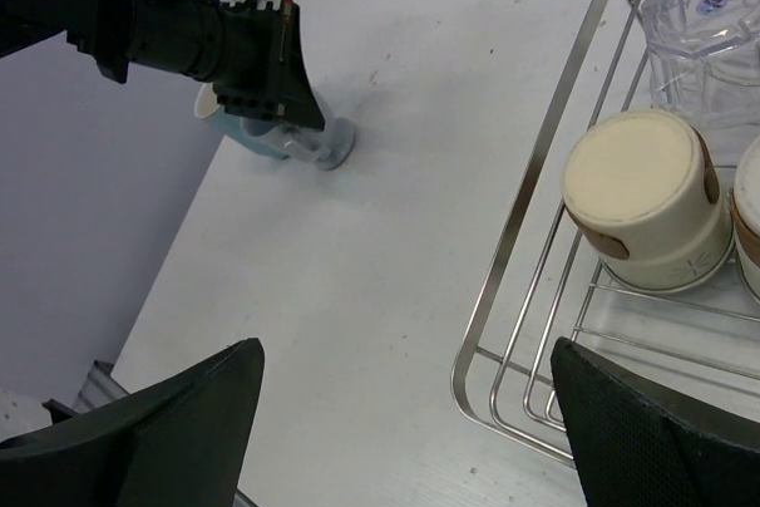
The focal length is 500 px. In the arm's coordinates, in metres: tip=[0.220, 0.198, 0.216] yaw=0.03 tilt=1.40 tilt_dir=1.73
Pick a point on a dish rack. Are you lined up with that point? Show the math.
Dish rack: pixel (704, 341)
Going straight down, the gripper lands at: (605, 436)
Offset right in the picture ≈ 0.064 m
Offset up in the picture ≈ 0.047 m
Picture right, in the arm's axes = (cos(yaw), sin(yaw)) = (cos(0.03), sin(0.03)) = (1.000, 0.030)
Picture up, in the arm's axes = (-sin(yaw), cos(yaw)) = (-0.030, 1.000)
Move = offset right × picture right + offset up × picture up = 0.064 × (1.000, 0.030) + 0.047 × (-0.030, 1.000) = (0.063, 0.049) m
Target = tip + move = (0.220, 0.198) + (0.063, 0.049) = (0.283, 0.247) m
Length of the move = √(0.063² + 0.049²) = 0.080 m
Lined up (within 0.02 m)? 0.080 ≥ 0.02, so no
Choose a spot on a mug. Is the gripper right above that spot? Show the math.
Mug: pixel (640, 187)
Going straight down, the gripper lands at: (605, 436)
Offset right in the picture ≈ 0.064 m
Offset up in the picture ≈ 0.088 m
Picture right, in the arm's axes = (cos(yaw), sin(yaw)) = (cos(0.03), sin(0.03)) = (1.000, 0.030)
Picture up, in the arm's axes = (-sin(yaw), cos(yaw)) = (-0.030, 1.000)
Move = offset right × picture right + offset up × picture up = 0.064 × (1.000, 0.030) + 0.088 × (-0.030, 1.000) = (0.061, 0.090) m
Target = tip + move = (0.220, 0.198) + (0.061, 0.090) = (0.281, 0.288) m
Length of the move = √(0.061² + 0.090²) = 0.109 m
Lined up (within 0.02 m)? 0.109 ≥ 0.02, so no
